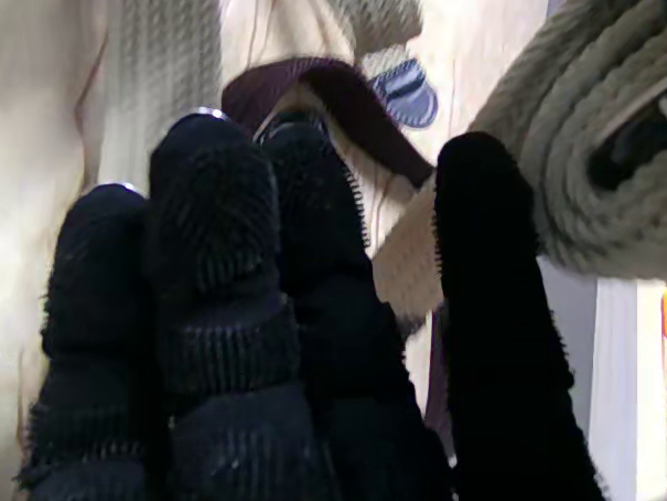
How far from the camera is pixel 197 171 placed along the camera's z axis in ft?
0.29

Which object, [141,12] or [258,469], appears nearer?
[258,469]

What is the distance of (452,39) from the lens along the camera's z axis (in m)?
0.47

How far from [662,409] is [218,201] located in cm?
40.8

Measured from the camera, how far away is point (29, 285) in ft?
0.54

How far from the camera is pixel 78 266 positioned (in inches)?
3.83

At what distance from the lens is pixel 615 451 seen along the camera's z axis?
40.1 cm

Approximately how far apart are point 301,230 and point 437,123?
1.167 feet

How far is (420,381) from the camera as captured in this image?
38.0 cm

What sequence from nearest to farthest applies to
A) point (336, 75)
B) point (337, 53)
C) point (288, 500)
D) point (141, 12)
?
point (288, 500) < point (141, 12) < point (336, 75) < point (337, 53)

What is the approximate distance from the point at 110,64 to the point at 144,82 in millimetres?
14

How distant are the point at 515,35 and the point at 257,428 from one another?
670 millimetres

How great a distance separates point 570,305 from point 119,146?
0.41 meters

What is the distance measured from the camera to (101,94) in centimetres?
18.4

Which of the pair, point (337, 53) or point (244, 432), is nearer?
point (244, 432)

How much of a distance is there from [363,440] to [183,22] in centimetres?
14.1

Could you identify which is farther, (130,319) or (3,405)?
(3,405)

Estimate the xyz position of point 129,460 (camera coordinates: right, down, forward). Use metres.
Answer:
(-0.029, 0.030, 0.091)

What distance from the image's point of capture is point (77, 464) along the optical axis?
9.1 cm

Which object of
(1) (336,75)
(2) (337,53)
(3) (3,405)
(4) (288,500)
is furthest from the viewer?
(2) (337,53)

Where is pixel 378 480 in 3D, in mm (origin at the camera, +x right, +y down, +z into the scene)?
(7, 32, 88)

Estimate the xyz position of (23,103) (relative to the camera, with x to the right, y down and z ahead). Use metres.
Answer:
(-0.082, -0.039, 0.162)

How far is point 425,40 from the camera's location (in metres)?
0.42
